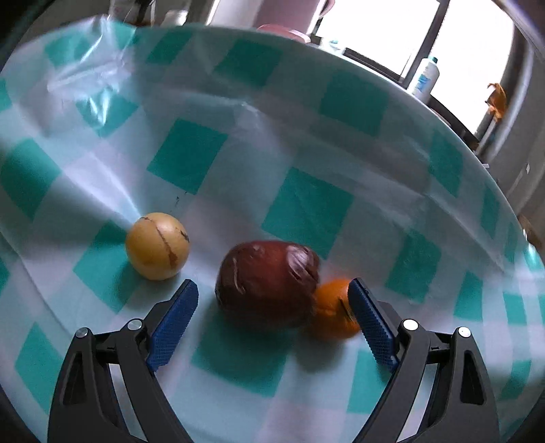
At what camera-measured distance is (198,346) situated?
0.11m

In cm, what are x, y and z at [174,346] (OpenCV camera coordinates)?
(-4.5, 5.5, 7.6)

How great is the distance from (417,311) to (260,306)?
6.19 inches

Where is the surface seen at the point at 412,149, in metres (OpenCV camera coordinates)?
(0.126, -0.070, 0.150)

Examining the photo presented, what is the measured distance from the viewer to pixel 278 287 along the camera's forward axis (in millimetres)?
96

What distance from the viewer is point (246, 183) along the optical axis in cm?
15.5

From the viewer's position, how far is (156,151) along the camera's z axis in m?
0.15

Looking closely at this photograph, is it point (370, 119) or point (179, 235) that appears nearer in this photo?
point (179, 235)

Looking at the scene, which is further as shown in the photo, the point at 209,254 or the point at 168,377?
the point at 209,254

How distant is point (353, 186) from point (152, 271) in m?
0.16

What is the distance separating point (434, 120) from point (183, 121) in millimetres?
246

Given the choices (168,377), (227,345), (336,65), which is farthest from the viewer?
(336,65)

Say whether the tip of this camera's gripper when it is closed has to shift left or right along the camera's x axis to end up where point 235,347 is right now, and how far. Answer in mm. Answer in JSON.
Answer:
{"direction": "left", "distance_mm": 25}

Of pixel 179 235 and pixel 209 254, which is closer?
pixel 179 235

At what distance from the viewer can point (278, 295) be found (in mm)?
94

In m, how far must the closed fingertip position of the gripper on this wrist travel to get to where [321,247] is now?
0.05

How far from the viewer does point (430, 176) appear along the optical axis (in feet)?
0.49

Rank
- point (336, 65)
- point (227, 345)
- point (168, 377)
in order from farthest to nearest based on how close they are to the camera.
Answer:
point (336, 65), point (227, 345), point (168, 377)

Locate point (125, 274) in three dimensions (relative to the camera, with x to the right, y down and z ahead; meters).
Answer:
(-0.105, 0.035, 0.119)

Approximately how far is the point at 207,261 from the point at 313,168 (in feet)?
0.35

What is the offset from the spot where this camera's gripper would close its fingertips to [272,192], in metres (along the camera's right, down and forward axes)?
(-0.002, -0.062, 0.027)

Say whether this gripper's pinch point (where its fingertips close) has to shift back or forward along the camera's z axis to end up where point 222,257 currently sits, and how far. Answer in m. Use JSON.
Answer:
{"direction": "forward", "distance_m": 0.020}

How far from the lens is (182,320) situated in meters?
0.09

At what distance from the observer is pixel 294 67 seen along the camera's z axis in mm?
153

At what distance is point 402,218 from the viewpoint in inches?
6.03

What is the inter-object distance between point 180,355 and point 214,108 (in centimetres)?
19.0

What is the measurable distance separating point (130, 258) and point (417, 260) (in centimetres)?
22.3
